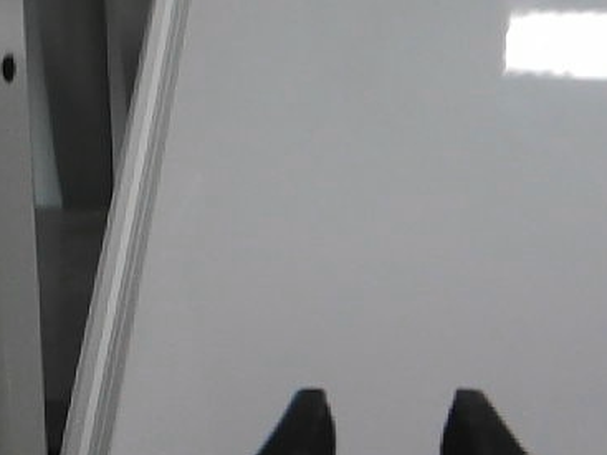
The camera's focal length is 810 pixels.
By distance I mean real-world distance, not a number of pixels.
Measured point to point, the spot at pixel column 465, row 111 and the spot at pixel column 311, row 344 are 0.127 m apart.
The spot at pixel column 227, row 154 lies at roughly 0.378 m from the camera.
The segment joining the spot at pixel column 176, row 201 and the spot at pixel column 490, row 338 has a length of 0.152 m.
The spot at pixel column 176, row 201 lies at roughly 0.374 m from the camera.
